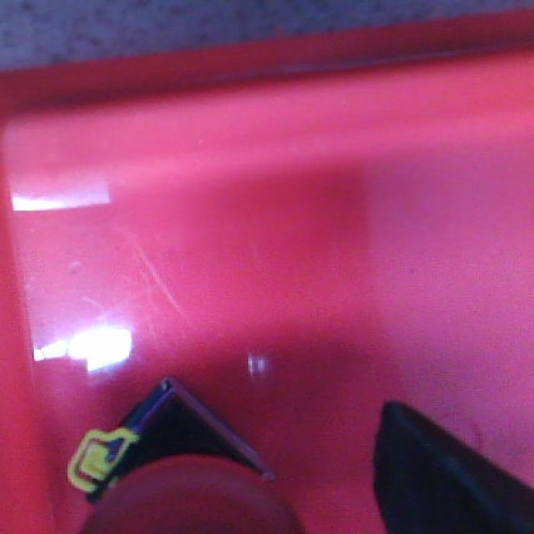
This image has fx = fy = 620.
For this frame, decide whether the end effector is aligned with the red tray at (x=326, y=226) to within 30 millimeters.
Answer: no
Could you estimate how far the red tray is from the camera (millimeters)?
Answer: 173 millimeters
